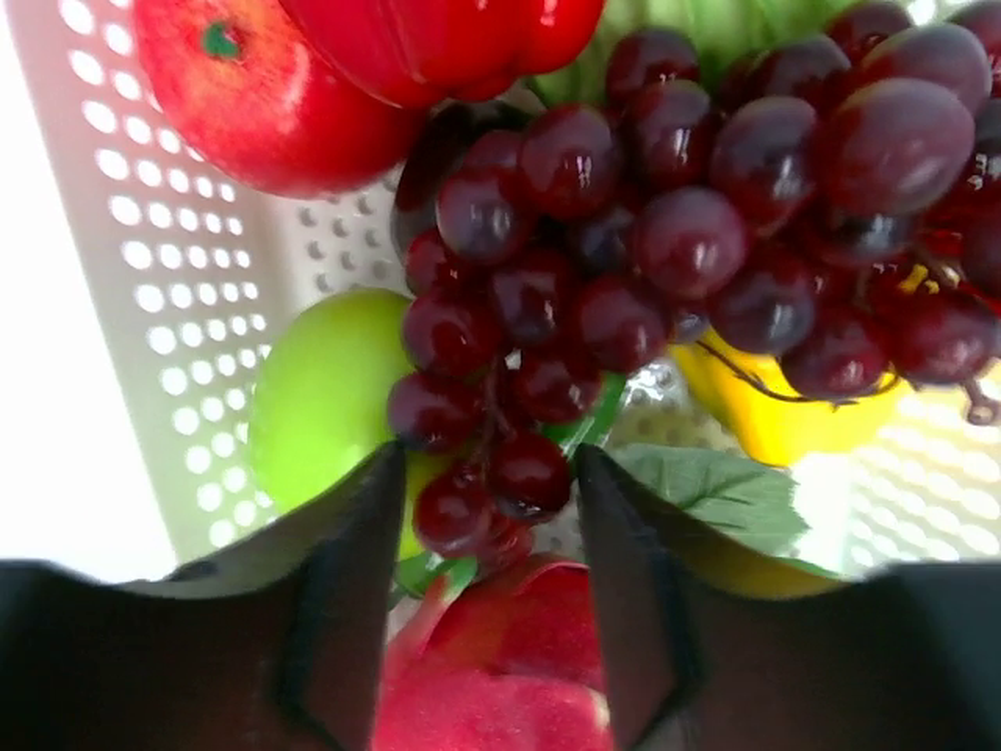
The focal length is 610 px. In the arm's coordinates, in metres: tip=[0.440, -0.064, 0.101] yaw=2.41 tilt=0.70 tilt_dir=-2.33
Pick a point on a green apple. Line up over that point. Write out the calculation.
Green apple: at (329, 374)
Spot straight below the gripper: (495, 460)
Gap right in the picture ≈ -0.044 m
Gap up in the picture ≈ 0.019 m
Picture right, in the arm's axes = (cos(yaw), sin(yaw)) = (cos(2.41), sin(2.41)) = (-0.744, 0.668)
Picture up, in the arm's axes = (-sin(yaw), cos(yaw)) = (-0.668, -0.744)
Move = gap right · picture right + gap up · picture up = -0.044 · (-0.744, 0.668) + 0.019 · (-0.668, -0.744) = (0.020, -0.044) m
Target = tip + move = (0.440, -0.064) + (0.020, -0.044) = (0.460, -0.108) m
Distance to move = √(0.020² + (-0.044)²) = 0.048 m
Lined up before the move (within 0.02 m)? 0.048 ≥ 0.02, so no
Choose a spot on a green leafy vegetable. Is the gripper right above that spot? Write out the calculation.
Green leafy vegetable: at (742, 496)
Spot straight below the gripper: (495, 460)
Gap right in the picture ≈ 0.090 m
Gap up in the picture ≈ -0.032 m
Picture right, in the arm's axes = (cos(yaw), sin(yaw)) = (cos(2.41), sin(2.41)) = (-0.744, 0.668)
Picture up, in the arm's axes = (-sin(yaw), cos(yaw)) = (-0.668, -0.744)
Move = gap right · picture right + gap up · picture up = 0.090 · (-0.744, 0.668) + (-0.032) · (-0.668, -0.744) = (-0.046, 0.084) m
Target = tip + move = (0.440, -0.064) + (-0.046, 0.084) = (0.394, 0.020) m
Distance to move = √((-0.046)² + 0.084²) = 0.096 m
Lined up (within 0.02 m)? 0.096 ≥ 0.02, so no
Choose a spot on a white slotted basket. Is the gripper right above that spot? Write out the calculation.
White slotted basket: at (154, 274)
Spot straight below the gripper: (495, 460)
Gap right in the picture ≈ -0.093 m
Gap up in the picture ≈ 0.044 m
Picture right, in the arm's axes = (cos(yaw), sin(yaw)) = (cos(2.41), sin(2.41)) = (-0.744, 0.668)
Picture up, in the arm's axes = (-sin(yaw), cos(yaw)) = (-0.668, -0.744)
Move = gap right · picture right + gap up · picture up = -0.093 · (-0.744, 0.668) + 0.044 · (-0.668, -0.744) = (0.040, -0.095) m
Target = tip + move = (0.440, -0.064) + (0.040, -0.095) = (0.480, -0.159) m
Distance to move = √(0.040² + (-0.095)²) = 0.103 m
Lined up (within 0.02 m)? 0.103 ≥ 0.02, so no
